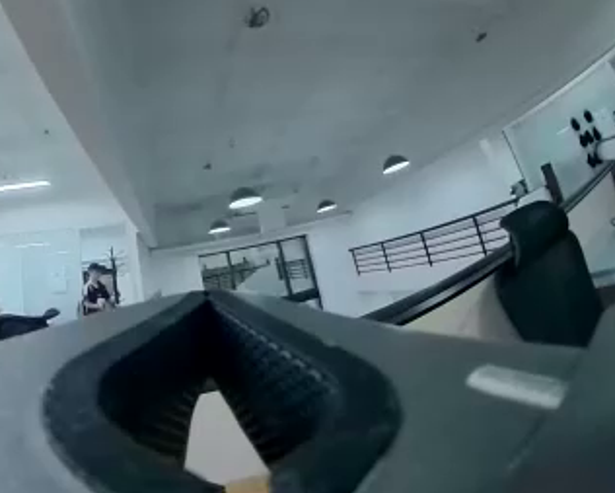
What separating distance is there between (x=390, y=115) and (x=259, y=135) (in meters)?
2.892

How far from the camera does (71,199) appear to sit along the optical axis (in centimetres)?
416.4

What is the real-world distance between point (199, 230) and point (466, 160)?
6.134 meters

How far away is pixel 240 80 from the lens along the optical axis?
3.375 meters

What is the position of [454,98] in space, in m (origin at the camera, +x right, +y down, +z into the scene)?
(3.150, -2.701, 5.591)

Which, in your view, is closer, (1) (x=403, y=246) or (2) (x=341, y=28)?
(2) (x=341, y=28)

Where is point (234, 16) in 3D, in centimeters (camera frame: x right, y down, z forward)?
(-58.0, -225.4, 227.7)

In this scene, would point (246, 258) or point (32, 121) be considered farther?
point (246, 258)

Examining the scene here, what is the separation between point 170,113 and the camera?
3.505 metres

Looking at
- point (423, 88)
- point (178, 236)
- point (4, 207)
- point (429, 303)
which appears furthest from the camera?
point (178, 236)

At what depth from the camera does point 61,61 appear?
718 millimetres

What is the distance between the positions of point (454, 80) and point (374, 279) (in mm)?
5311

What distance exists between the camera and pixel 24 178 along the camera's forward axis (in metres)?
3.549

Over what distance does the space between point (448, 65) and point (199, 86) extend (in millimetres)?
4486

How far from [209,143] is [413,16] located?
376.6 cm

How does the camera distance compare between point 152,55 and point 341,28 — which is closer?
point 152,55

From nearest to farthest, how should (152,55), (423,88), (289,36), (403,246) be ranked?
(152,55) → (289,36) → (423,88) → (403,246)

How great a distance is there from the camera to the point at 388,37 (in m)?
3.498

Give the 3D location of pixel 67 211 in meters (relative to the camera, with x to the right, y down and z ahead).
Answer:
(-4.224, -0.371, 4.126)

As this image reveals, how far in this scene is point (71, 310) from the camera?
403.4cm

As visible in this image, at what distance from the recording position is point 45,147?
3221 mm

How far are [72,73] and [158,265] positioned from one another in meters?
6.907

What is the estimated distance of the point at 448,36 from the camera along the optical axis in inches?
153.77
